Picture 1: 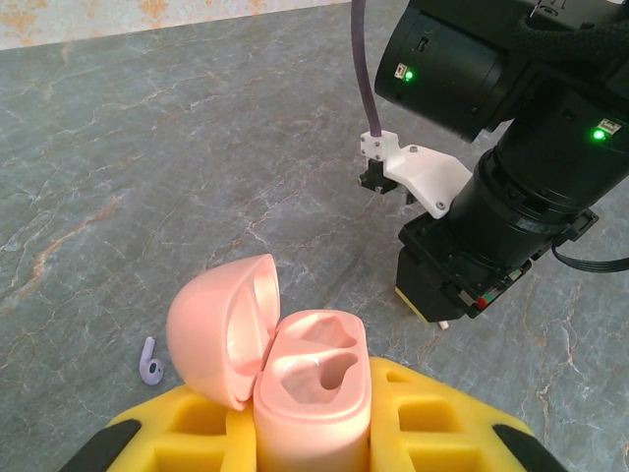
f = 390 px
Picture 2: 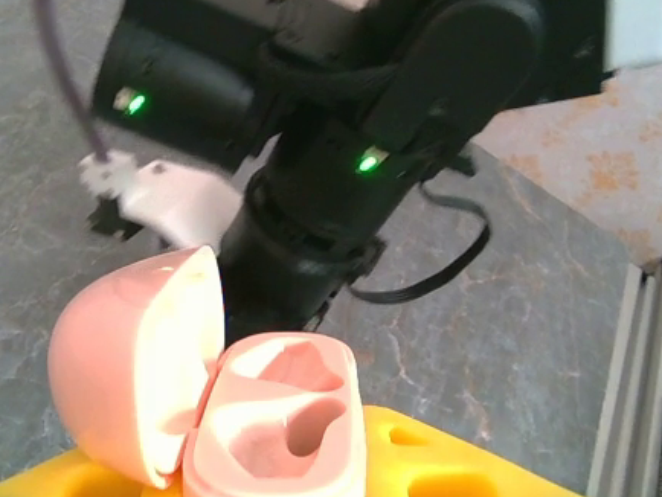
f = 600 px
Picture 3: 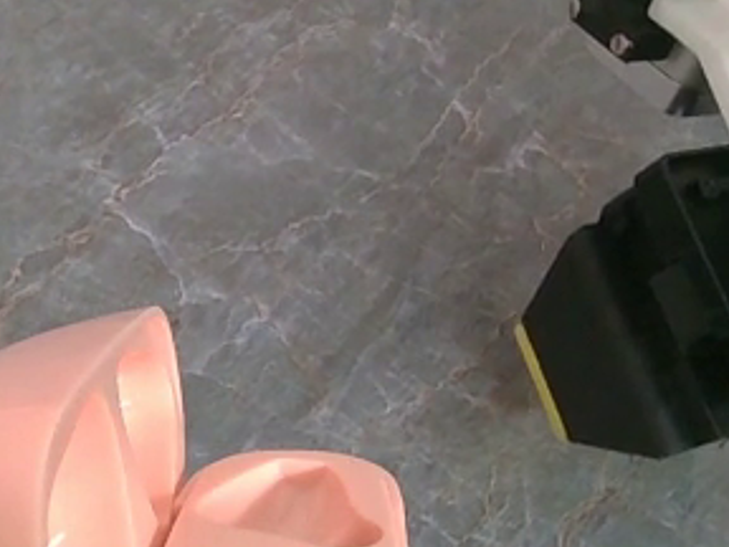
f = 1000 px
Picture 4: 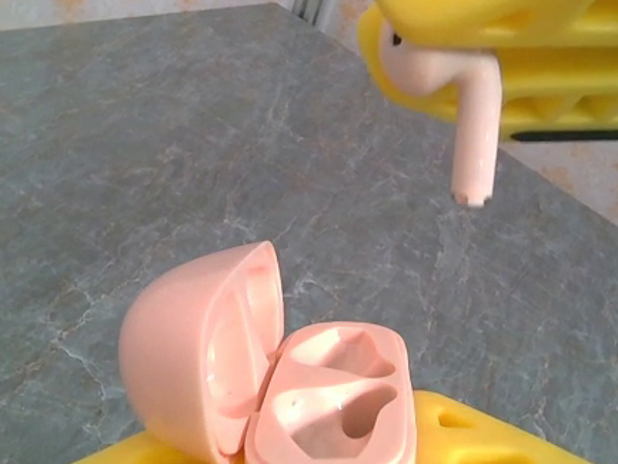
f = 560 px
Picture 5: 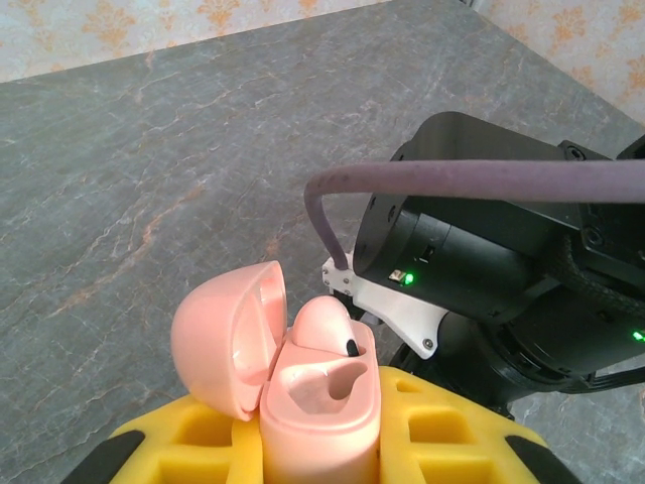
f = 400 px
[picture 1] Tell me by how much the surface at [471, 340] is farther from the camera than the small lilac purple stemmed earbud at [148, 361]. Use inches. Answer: about 2.4 inches
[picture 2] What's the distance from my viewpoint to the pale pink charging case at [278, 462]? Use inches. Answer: about 2.9 inches
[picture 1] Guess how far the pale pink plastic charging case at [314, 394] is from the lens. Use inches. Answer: about 2.8 inches
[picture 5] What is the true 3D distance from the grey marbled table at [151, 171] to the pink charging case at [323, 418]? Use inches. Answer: about 15.6 inches
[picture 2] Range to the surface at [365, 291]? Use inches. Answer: about 17.7 inches
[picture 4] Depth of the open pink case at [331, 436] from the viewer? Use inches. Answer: about 2.9 inches
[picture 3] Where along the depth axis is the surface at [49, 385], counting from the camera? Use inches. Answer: about 2.7 inches
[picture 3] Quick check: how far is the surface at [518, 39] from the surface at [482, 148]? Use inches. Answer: about 2.6 inches
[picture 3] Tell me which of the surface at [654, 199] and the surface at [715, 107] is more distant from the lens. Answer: the surface at [715, 107]
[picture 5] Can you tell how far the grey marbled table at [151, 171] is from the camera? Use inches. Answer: about 15.9 inches
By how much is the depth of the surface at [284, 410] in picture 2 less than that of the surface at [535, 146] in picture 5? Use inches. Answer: 2.3 inches
